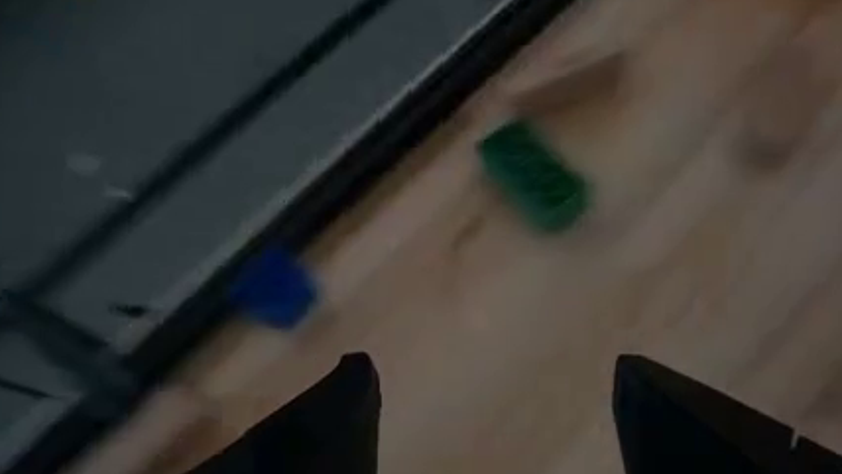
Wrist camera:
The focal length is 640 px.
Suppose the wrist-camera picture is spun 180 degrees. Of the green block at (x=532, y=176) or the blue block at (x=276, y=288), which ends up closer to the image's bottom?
the green block
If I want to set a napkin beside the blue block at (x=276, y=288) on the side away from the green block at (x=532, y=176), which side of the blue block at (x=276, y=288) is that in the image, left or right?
left
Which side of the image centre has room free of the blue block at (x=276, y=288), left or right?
right
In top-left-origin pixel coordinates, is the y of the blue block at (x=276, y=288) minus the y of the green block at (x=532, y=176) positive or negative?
positive
